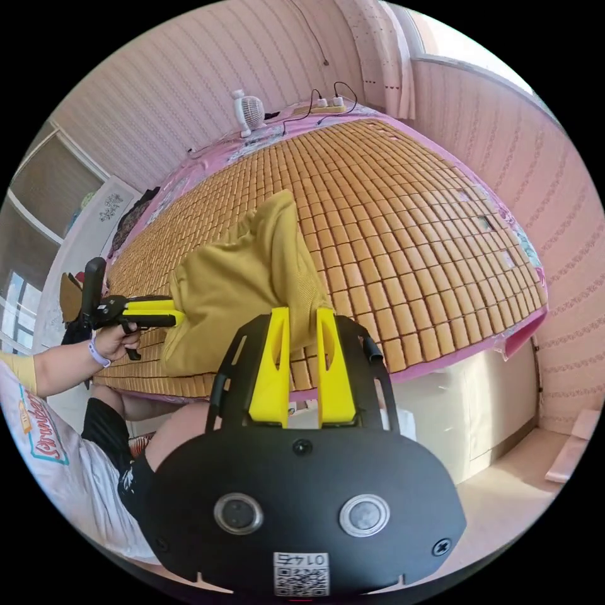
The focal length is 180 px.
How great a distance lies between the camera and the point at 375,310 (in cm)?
18.4

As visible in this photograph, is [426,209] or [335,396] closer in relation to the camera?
[335,396]

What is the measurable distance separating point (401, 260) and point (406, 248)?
0.071ft

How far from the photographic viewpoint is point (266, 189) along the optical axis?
1.075 feet

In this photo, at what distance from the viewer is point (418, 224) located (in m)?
0.201

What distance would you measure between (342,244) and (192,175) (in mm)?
892

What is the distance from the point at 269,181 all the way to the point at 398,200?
27.7 centimetres

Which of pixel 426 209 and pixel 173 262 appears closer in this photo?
pixel 426 209

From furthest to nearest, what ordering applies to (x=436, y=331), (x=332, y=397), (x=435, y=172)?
(x=435, y=172) → (x=436, y=331) → (x=332, y=397)

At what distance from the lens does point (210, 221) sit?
35.5cm

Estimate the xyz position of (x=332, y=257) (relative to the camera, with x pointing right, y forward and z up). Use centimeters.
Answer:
(4.1, 22.5, 6.3)

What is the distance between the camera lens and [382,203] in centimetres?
23.1

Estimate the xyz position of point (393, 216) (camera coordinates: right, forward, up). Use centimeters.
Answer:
(13.4, 21.8, 13.0)

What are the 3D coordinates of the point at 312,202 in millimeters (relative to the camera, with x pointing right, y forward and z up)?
(19, 273, 176)

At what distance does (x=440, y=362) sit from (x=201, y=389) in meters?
0.315

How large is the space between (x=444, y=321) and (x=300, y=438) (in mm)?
192

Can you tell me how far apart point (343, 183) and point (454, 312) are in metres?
0.273

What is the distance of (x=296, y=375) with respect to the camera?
18.9 centimetres

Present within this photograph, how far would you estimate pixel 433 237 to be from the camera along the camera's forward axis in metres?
0.189

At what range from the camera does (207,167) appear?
572 mm

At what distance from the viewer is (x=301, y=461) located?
0.129 feet

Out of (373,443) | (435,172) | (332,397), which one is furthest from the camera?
(435,172)

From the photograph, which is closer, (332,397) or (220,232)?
(332,397)
